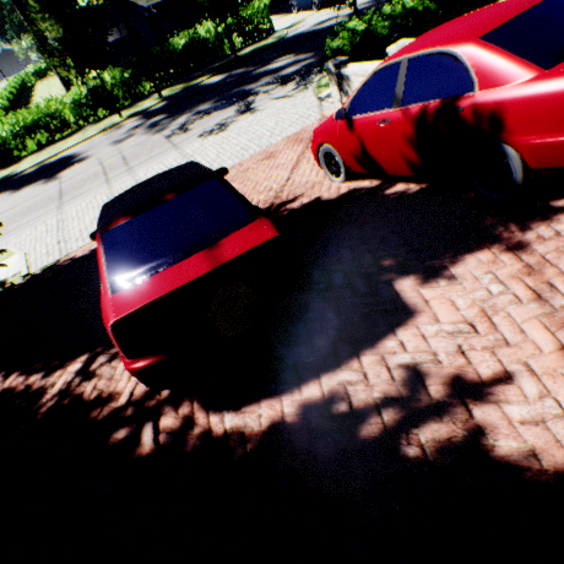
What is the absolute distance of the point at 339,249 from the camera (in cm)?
491

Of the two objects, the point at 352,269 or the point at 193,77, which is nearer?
the point at 352,269

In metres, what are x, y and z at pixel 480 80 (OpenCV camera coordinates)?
(1.88, -1.90, 4.03)

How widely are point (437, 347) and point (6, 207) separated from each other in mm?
17981

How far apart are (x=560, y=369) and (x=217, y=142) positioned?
40.7ft

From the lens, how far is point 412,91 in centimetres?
479

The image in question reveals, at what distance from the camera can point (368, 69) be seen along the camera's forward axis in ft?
30.5

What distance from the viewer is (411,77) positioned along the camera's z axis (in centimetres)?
478

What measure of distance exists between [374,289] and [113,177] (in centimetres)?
1291

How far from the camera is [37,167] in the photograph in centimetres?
1950

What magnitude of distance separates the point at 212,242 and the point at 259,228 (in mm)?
424

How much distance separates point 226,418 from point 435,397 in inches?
67.3

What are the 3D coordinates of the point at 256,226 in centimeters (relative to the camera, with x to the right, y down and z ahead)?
(-23, -48, 351)

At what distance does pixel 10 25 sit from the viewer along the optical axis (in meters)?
72.3

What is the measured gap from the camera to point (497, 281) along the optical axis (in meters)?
3.50

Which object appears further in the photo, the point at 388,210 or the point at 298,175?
the point at 298,175

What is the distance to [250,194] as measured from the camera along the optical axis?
855 cm

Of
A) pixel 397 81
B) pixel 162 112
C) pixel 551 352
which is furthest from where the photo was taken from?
pixel 162 112

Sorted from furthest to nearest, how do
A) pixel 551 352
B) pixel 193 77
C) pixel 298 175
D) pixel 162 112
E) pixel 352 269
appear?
pixel 193 77 → pixel 162 112 → pixel 298 175 → pixel 352 269 → pixel 551 352

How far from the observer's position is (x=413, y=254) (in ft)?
14.0

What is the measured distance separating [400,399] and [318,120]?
10651 mm

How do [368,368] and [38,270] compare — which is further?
[38,270]

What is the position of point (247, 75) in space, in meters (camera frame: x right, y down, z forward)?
(-1.70, -9.69, 19.51)
